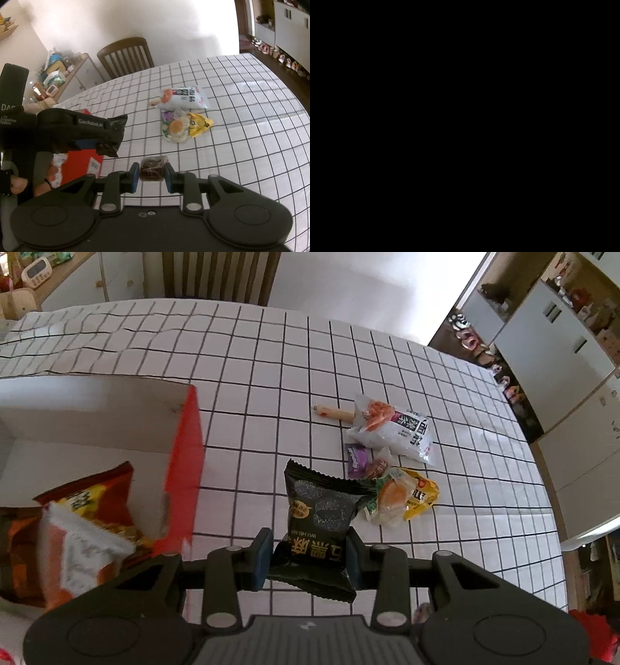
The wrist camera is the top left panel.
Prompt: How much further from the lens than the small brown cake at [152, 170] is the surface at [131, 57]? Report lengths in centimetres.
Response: 88.4

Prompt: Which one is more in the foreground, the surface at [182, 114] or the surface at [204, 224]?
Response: surface at [204, 224]

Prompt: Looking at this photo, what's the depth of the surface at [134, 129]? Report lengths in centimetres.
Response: 36.2

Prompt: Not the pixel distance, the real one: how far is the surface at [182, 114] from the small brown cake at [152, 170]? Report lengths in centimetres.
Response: 20.3

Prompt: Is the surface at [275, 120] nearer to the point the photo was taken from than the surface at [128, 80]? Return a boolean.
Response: true

